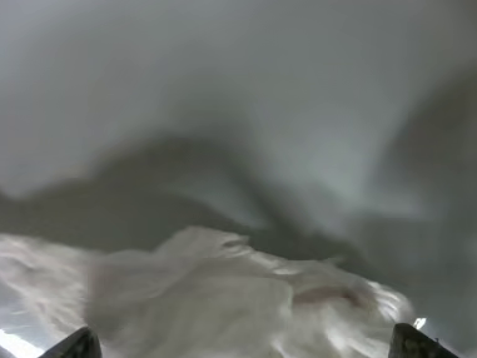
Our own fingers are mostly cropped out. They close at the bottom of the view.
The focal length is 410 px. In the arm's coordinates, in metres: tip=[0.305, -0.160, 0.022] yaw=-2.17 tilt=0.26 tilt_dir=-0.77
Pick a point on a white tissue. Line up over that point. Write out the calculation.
White tissue: pixel (222, 306)
Spot straight below the gripper: (242, 310)
Offset right in the image ≈ -0.006 m
Offset up in the image ≈ 0.001 m
Image right, in the arm's axes = (cos(yaw), sin(yaw)) = (cos(-2.17), sin(-2.17)) = (-0.564, -0.826)
Image up, in the arm's axes = (-sin(yaw), cos(yaw)) = (0.826, -0.564)
Move = offset right × image right + offset up × image up = -0.006 × (-0.564, -0.826) + 0.001 × (0.826, -0.564) = (0.004, 0.004) m
Target = tip + move = (0.305, -0.160) + (0.004, 0.004) = (0.309, -0.156) m
Length of the move = √(0.004² + 0.004²) = 0.006 m
Already lined up (within 0.02 m)? 0.006 < 0.02, so yes
